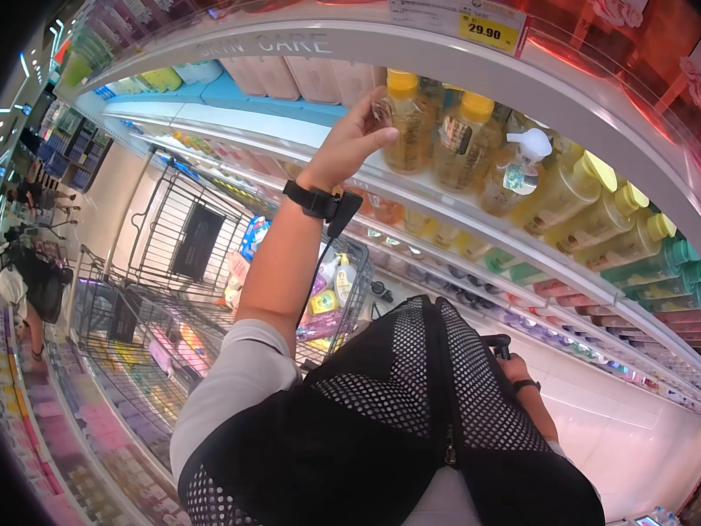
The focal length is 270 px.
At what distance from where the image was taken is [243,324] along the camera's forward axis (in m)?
0.297

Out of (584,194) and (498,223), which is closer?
(584,194)

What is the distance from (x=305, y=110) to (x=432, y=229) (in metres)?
0.389

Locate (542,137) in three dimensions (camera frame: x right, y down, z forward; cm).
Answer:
(20.1, -13.5, 20.8)

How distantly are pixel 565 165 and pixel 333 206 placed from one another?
30.5 centimetres

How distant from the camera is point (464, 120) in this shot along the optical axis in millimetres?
245

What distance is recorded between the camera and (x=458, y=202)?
38.1 centimetres

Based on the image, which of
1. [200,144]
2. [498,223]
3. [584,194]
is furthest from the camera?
[200,144]

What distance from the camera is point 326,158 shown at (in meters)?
0.315

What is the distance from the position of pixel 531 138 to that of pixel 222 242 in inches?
40.76

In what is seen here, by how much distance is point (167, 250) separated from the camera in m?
0.773

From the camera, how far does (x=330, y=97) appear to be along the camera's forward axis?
0.404 m

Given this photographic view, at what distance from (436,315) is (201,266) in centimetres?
86.0

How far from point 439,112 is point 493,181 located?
11.9 centimetres

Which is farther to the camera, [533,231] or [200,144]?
[200,144]

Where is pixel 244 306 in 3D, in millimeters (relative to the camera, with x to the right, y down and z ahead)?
(-145, 58, 344)

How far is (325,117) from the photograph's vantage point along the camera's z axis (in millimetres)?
440

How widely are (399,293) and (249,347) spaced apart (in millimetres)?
1103

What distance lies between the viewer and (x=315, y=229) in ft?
1.200

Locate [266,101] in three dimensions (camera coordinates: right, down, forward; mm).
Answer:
(-179, -332, 463)

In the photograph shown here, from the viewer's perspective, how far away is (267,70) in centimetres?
36.2

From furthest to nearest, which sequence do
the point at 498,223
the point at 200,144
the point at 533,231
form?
the point at 200,144, the point at 498,223, the point at 533,231
